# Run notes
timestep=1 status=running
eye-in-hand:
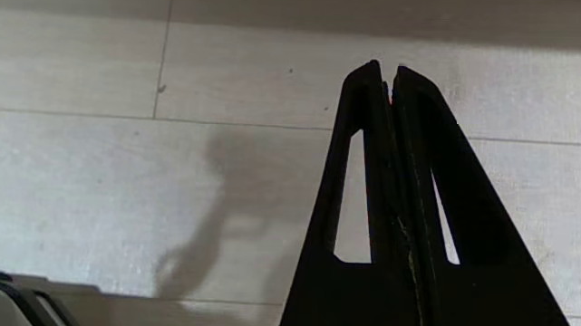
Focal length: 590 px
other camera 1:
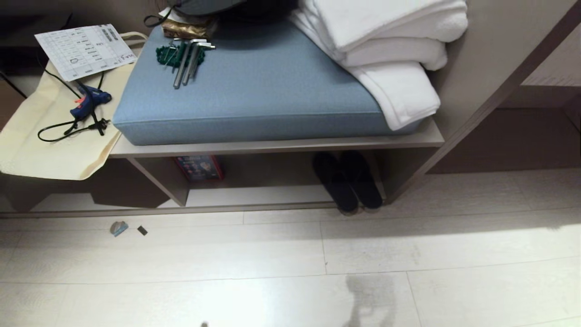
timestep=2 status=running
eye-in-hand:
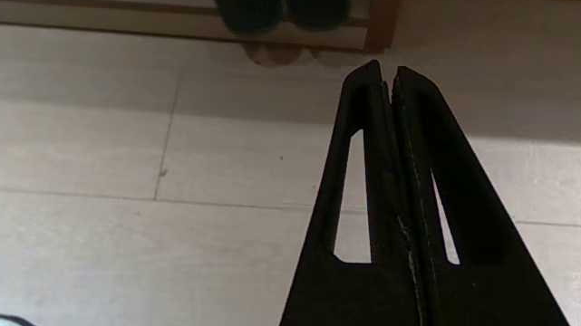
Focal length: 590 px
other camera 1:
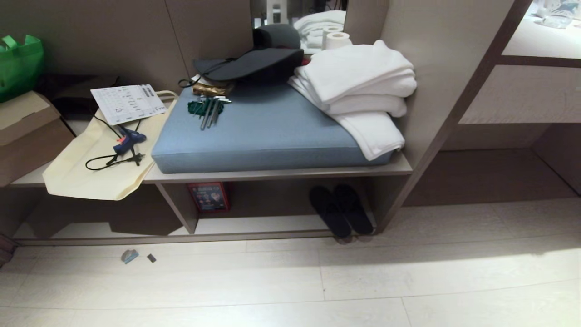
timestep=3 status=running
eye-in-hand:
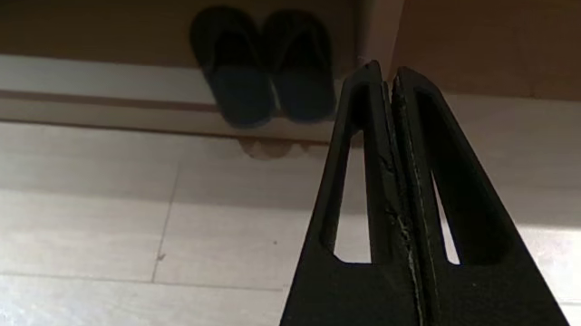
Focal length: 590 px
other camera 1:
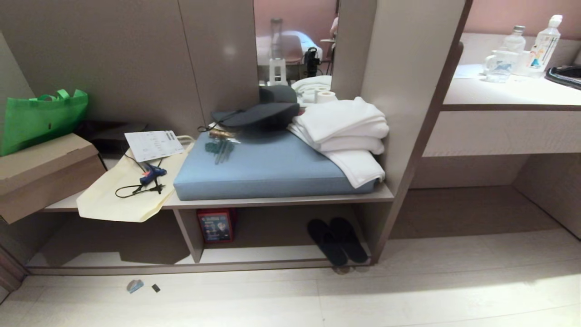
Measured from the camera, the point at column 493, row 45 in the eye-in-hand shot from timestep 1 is 71 centimeters away.
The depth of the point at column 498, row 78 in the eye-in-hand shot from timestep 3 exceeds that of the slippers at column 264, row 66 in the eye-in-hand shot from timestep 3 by 14 centimeters.
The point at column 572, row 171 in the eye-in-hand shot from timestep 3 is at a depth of 94 centimeters.
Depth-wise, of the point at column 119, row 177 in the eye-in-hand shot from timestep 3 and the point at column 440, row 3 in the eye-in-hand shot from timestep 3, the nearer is the point at column 119, row 177 in the eye-in-hand shot from timestep 3.
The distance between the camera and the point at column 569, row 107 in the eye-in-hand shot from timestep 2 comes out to 83 centimeters.
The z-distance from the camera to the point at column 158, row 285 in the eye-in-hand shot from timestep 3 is 81 centimeters.
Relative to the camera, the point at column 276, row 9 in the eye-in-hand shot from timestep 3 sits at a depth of 103 centimeters.
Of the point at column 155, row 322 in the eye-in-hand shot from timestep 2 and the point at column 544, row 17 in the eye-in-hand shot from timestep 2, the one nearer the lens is the point at column 155, row 322 in the eye-in-hand shot from timestep 2.
